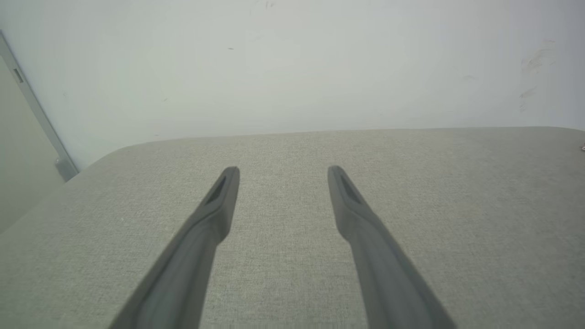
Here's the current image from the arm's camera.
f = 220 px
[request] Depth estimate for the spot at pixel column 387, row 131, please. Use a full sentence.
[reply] The z-distance from the camera to the spot at pixel column 387, row 131 is 47.0 cm.
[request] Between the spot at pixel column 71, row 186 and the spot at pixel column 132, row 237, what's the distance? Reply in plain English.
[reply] Straight-line distance, the spot at pixel column 71, row 186 to the spot at pixel column 132, row 237: 22.8 cm.
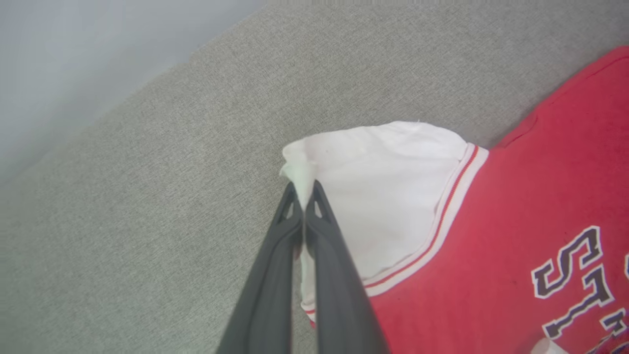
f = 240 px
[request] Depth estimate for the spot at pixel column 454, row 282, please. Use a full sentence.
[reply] The z-distance from the camera to the spot at pixel column 454, row 282 is 17.4 cm.
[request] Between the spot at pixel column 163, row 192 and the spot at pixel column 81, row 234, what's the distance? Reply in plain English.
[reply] Straight-line distance, the spot at pixel column 163, row 192 to the spot at pixel column 81, row 234: 8.4 cm.
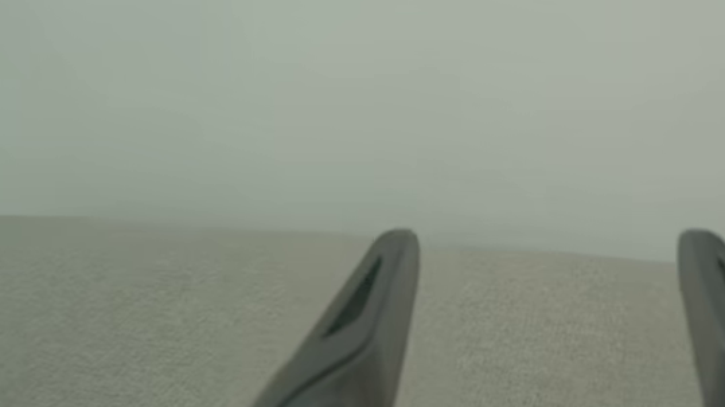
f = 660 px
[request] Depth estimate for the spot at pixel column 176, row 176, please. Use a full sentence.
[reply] The z-distance from the camera to the spot at pixel column 176, row 176 is 86.7 cm.
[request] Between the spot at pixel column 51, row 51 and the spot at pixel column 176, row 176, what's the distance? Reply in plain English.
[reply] Straight-line distance, the spot at pixel column 51, row 51 to the spot at pixel column 176, row 176: 20.1 cm.
